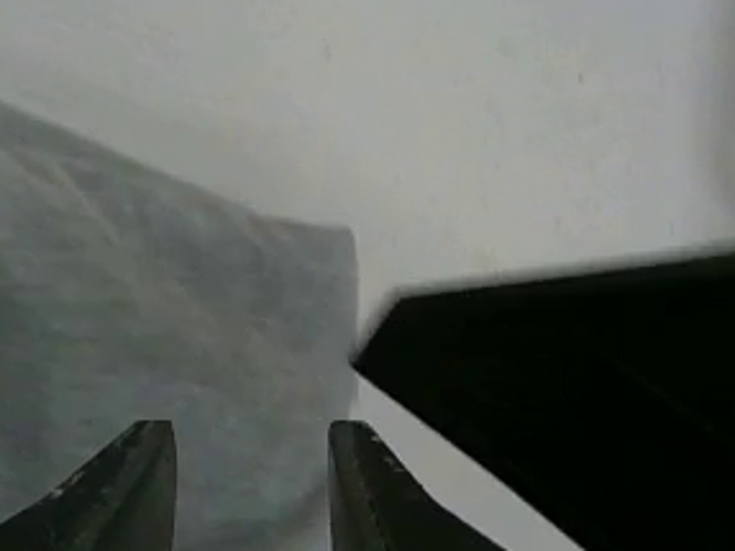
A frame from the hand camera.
The surface at (313, 472) has a depth from the camera of 0.311 meters.
The distance from the camera to the surface at (592, 114) comes out to 0.474 meters.
From the lens, the surface at (638, 85) is about 0.510 meters away.
From where the picture was taken, the surface at (113, 288) is about 0.257 meters away.
The z-distance from the camera to the surface at (119, 526) is 0.108 meters.
Looking through the camera, the surface at (662, 221) is about 0.503 meters away.
The estimated depth of the surface at (72, 98) from the camera is 0.276 meters.
